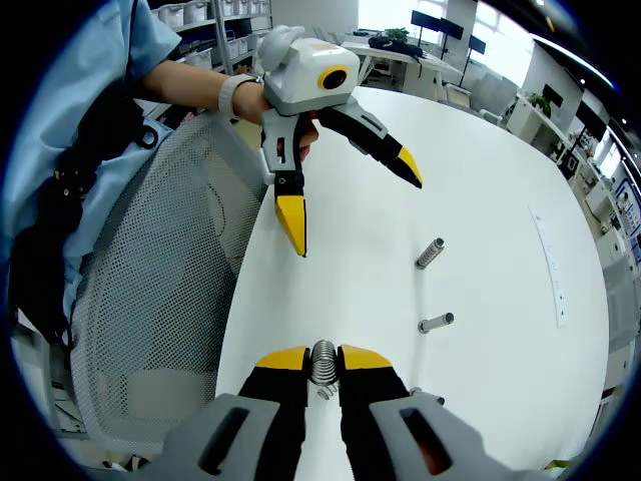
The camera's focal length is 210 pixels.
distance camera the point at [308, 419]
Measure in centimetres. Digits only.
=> 17.4
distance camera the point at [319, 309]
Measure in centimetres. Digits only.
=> 23.5
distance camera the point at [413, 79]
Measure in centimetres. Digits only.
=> 170.0
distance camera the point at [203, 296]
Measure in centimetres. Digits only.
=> 25.0
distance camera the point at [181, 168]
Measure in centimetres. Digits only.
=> 21.5
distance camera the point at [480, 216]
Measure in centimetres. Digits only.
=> 30.1
